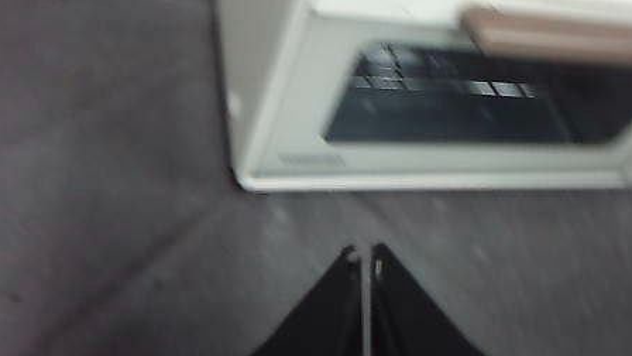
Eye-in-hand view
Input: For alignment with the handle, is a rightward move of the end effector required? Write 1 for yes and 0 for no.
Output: 1
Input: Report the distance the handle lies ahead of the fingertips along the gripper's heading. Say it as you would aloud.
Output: one hundred ninety-one millimetres
